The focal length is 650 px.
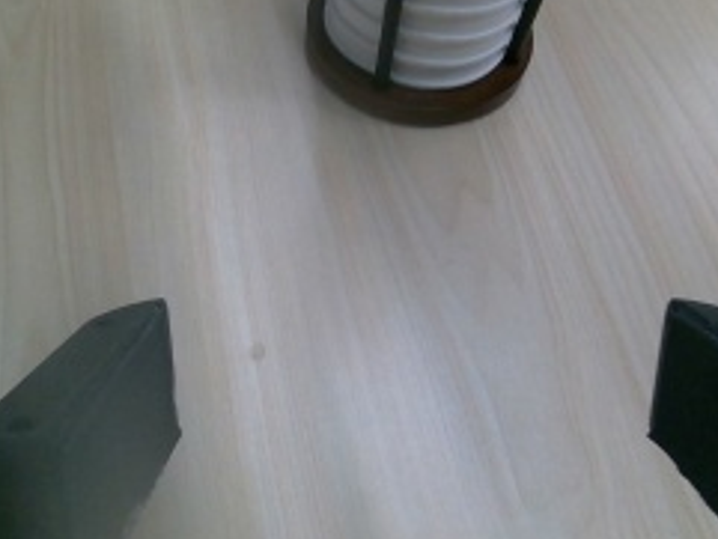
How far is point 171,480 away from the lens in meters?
0.221

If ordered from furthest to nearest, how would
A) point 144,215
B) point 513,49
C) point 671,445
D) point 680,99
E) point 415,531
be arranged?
point 680,99 → point 513,49 → point 144,215 → point 415,531 → point 671,445

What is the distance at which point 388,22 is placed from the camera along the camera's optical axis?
0.253 m

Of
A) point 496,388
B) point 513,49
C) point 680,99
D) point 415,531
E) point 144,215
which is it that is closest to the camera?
point 415,531

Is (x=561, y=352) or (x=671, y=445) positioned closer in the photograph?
(x=671, y=445)

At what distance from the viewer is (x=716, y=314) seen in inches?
3.49

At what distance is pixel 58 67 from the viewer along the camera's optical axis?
0.968ft

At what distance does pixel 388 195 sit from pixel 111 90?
13.3 cm

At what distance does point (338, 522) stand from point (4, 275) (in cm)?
15.8

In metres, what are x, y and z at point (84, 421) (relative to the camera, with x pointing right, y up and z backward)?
(-0.029, -0.016, -0.069)

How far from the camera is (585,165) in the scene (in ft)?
0.961

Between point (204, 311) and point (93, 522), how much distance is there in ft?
0.594

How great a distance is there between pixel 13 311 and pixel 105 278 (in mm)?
35

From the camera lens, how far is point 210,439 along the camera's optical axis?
8.97 inches

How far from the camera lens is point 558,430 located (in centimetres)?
23.9

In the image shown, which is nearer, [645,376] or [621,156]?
[645,376]

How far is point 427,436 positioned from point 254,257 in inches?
3.82

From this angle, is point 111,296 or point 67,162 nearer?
point 111,296

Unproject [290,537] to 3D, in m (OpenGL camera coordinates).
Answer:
(-0.023, -0.091, -0.216)

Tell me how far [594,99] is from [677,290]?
0.330 feet

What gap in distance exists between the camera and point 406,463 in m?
0.230

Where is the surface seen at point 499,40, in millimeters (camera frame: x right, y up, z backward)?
(59, 97, -277)

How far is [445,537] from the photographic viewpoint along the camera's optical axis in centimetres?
22.0
